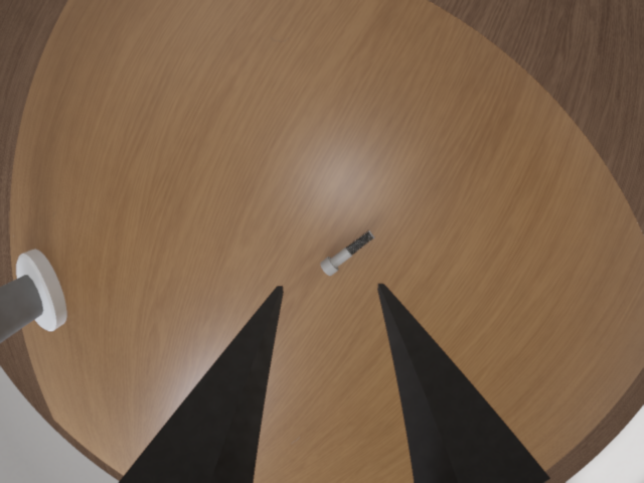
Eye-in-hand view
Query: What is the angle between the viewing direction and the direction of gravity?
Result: 15 degrees
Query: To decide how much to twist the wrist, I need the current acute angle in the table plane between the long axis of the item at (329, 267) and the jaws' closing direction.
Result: 38 degrees
